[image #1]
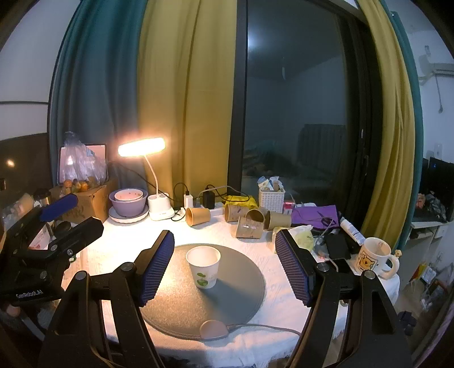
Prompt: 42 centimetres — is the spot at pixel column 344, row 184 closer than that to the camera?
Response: no

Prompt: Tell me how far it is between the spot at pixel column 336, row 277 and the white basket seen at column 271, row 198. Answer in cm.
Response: 62 centimetres

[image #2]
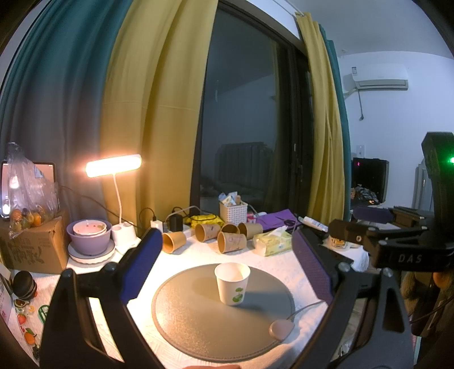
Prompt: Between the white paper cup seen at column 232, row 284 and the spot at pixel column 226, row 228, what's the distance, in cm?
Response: 35 centimetres

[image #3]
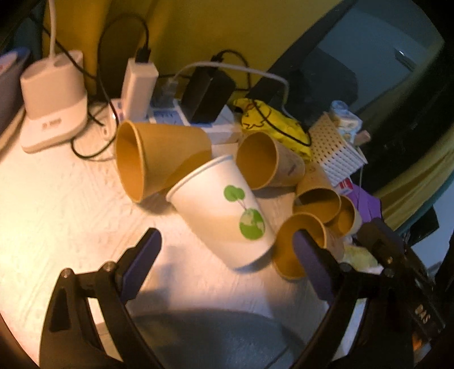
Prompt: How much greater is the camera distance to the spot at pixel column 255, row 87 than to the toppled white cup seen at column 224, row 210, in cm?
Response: 12 centimetres

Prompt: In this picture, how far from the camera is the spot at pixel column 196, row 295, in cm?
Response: 13 centimetres

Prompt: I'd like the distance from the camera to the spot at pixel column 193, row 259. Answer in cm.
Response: 15 centimetres

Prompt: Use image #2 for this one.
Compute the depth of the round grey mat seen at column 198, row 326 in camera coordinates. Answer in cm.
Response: 24 centimetres

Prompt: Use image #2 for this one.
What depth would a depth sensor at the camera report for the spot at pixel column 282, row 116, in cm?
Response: 126 centimetres

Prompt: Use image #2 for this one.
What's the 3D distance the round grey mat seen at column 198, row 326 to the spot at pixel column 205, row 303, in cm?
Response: 7 centimetres

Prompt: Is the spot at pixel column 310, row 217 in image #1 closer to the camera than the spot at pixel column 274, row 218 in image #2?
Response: yes

